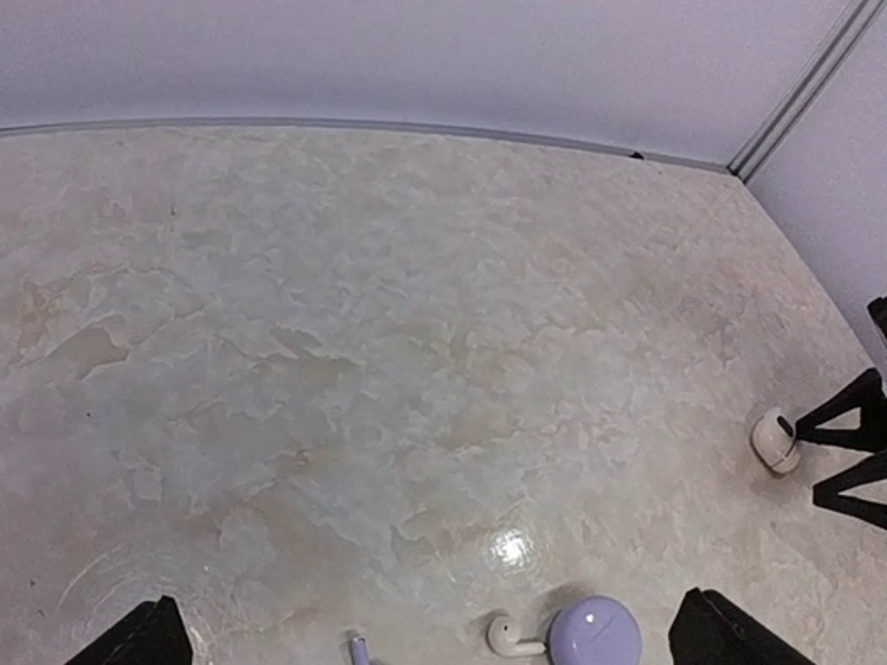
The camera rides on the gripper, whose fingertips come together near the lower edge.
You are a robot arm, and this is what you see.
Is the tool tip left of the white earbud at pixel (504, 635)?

yes

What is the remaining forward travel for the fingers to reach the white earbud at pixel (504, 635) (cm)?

Roughly 10.3 cm.

